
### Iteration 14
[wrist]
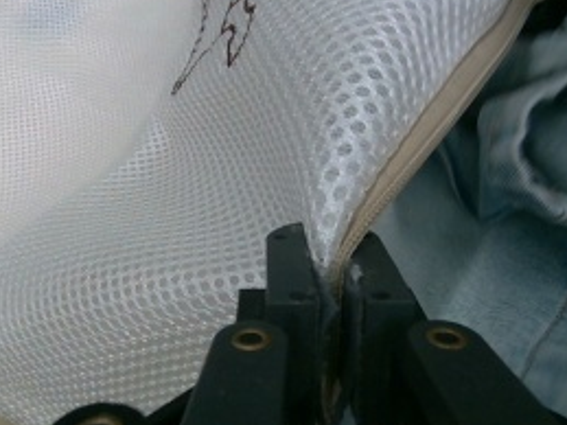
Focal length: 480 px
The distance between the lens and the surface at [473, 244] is 8.2 inches.
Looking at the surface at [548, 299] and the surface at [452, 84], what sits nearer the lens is the surface at [452, 84].

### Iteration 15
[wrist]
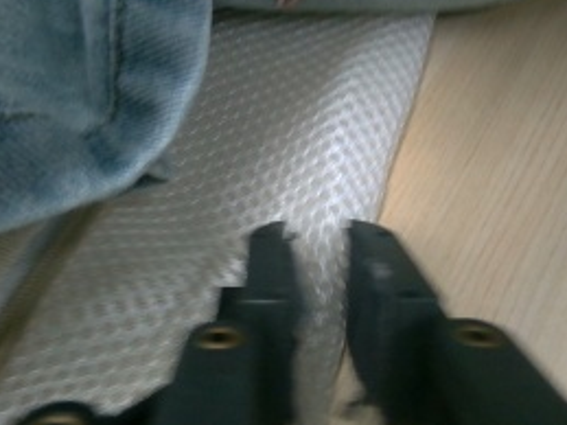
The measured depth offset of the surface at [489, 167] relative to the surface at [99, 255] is 1.1 inches.
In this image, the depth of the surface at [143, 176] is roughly 4.2 inches.
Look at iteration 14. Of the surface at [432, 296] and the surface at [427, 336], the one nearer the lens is the surface at [427, 336].
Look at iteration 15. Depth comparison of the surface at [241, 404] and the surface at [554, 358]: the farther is the surface at [554, 358].
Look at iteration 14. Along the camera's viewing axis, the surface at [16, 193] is 10.0 inches out.
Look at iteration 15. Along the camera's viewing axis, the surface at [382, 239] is 3.5 inches out.
